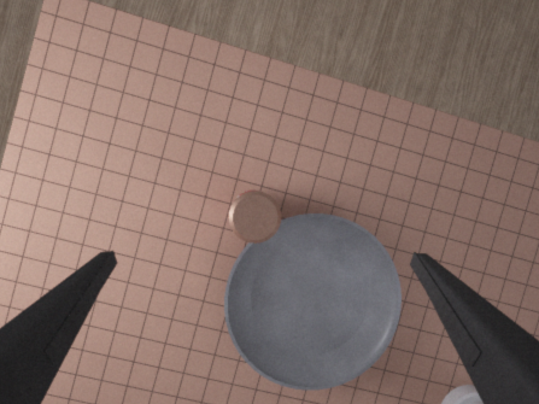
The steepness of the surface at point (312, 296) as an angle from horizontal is 0 degrees.
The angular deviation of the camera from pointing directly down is 5 degrees.
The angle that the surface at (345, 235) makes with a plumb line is 62 degrees.
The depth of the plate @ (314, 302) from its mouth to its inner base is 2 cm.
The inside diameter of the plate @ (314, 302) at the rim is 24 cm.
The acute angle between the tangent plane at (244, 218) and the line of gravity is 90 degrees.
